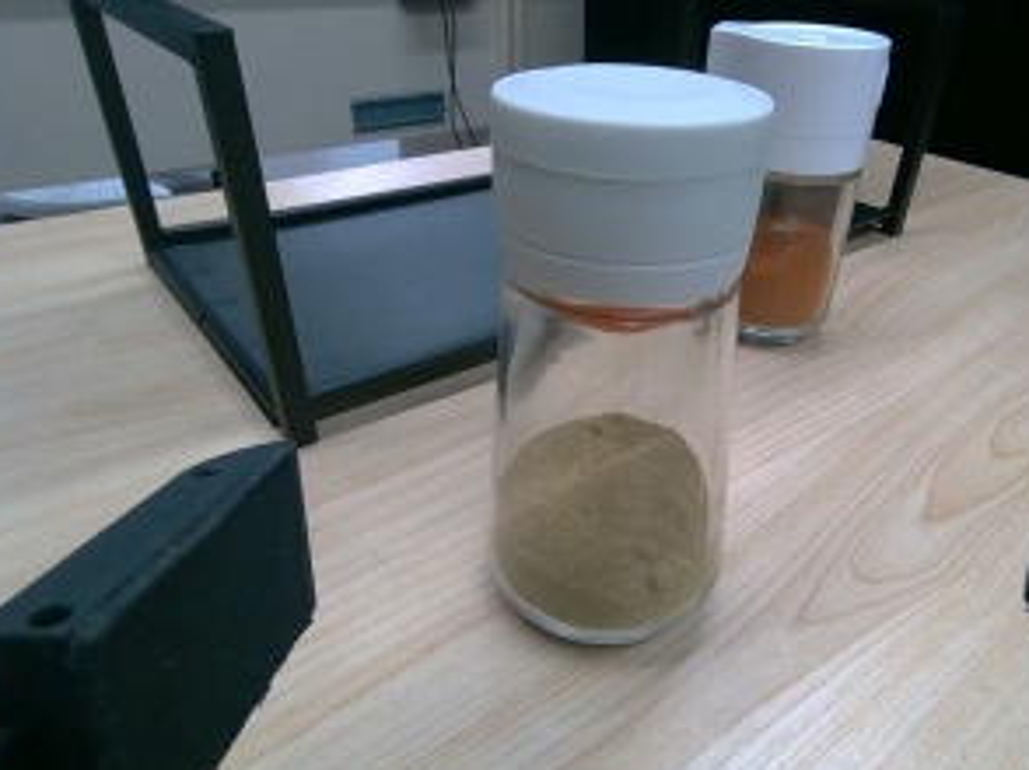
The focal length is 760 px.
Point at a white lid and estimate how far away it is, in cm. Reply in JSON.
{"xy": [631, 145], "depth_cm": 14.1}
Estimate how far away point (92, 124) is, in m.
1.404
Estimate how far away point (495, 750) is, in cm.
19.1
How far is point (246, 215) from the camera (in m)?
0.244
